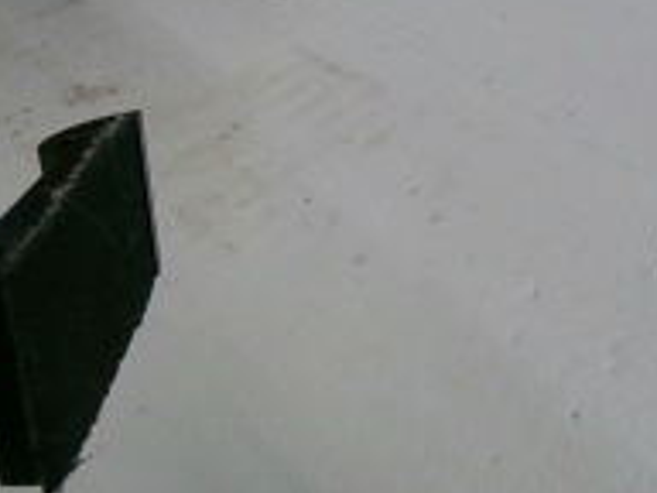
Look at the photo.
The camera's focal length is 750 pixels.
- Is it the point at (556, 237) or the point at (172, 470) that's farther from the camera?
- the point at (556, 237)
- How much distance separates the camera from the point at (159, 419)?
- 0.202 meters
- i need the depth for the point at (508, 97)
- 0.303 meters
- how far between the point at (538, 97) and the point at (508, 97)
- 0.013 meters
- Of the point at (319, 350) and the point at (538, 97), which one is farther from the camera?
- the point at (538, 97)
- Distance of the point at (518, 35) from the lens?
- 0.335 meters
